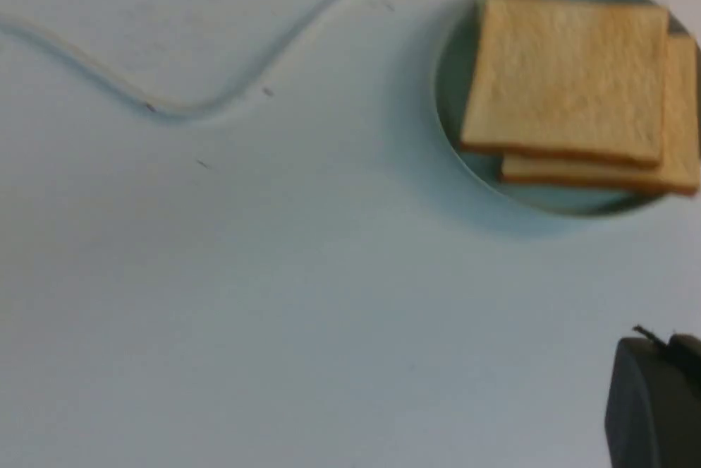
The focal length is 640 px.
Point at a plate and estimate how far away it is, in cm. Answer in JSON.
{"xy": [561, 200], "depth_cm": 37.1}
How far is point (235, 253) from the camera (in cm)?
34.1
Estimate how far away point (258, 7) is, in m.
0.396
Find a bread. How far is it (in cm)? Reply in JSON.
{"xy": [567, 82], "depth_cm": 36.9}
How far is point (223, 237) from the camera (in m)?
0.343
